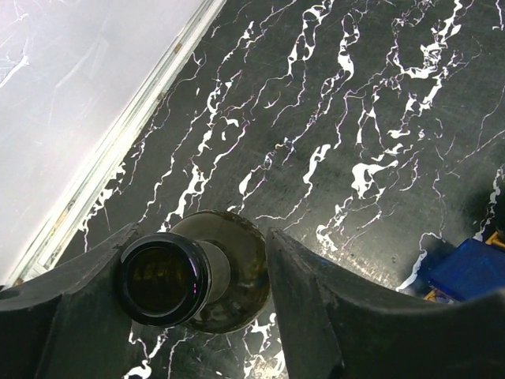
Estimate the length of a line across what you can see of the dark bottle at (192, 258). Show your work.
True size ~ 6.6 cm
Edges: (192, 214), (192, 328)
Size in the image = 328 - 214 = 114 px
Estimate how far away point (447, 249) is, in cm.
34.7
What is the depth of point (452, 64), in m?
0.383
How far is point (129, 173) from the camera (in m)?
0.424
